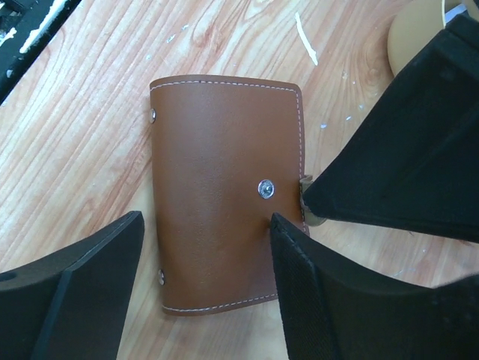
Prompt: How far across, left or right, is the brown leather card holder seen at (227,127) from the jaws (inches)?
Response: Right: 0.5 inches.

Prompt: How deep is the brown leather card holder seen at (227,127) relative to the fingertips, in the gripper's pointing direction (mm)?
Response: 35 millimeters.

